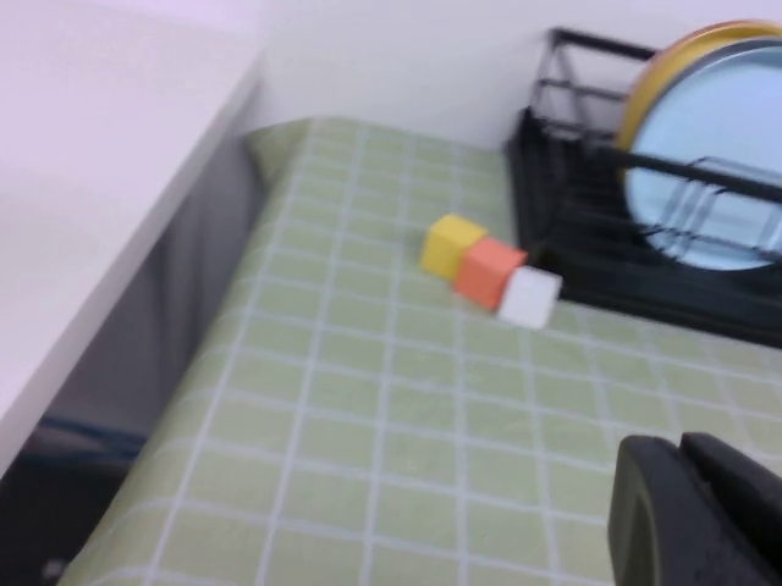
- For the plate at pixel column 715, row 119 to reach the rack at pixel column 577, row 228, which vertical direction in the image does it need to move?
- down
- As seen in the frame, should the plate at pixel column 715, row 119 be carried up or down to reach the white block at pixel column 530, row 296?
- down
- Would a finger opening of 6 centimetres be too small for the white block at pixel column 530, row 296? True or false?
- false
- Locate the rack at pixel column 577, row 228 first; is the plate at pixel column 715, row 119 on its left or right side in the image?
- right
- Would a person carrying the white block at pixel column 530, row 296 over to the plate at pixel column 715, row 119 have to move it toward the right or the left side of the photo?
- right
